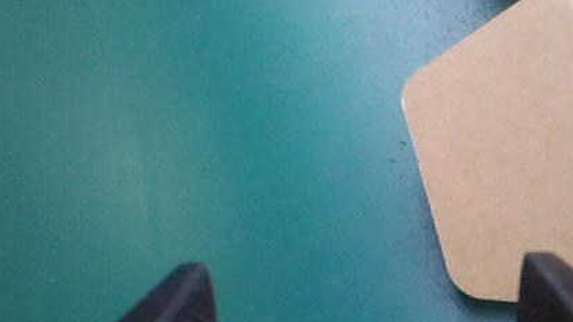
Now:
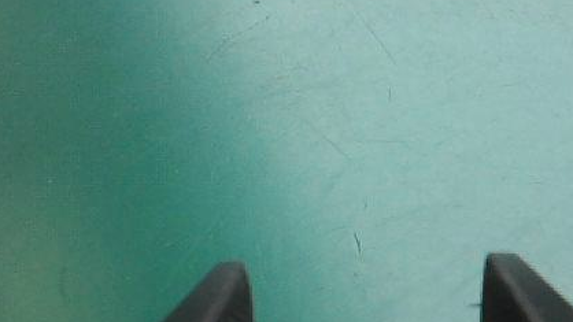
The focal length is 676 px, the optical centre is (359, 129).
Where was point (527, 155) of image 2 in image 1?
out of view
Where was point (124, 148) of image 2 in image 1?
[301, 289]
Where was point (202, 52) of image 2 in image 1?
[353, 208]
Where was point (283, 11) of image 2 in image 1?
[414, 174]
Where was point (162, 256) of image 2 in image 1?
out of view
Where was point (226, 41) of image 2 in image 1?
[371, 199]
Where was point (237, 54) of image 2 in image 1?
[380, 212]
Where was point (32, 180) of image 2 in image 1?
[239, 308]
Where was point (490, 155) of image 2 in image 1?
out of view
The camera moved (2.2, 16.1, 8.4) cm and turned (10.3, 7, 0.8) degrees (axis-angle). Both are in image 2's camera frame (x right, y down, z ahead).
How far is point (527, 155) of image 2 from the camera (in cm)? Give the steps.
Match in image 1: out of view, so can't triangulate
Depth by eye: about 27.2 cm
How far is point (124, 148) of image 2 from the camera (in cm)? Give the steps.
Match in image 1: (301, 289)
Lens distortion: small
Without the rotation = (301, 289) rotated by (-10.3, -7, -0.8) degrees = (213, 431)
Disparity in y = 431 - 148 = 283 px
Pixels from centre = 431 - 129 = 302 px
Depth = (focal length * move down - pixels from centre * move ahead) / disparity = (676 * 16.1 - 302 * 8.4) / 283 = (10883.6 - 2536.8) / 283 = 8346.8 / 283 = 29.5 cm
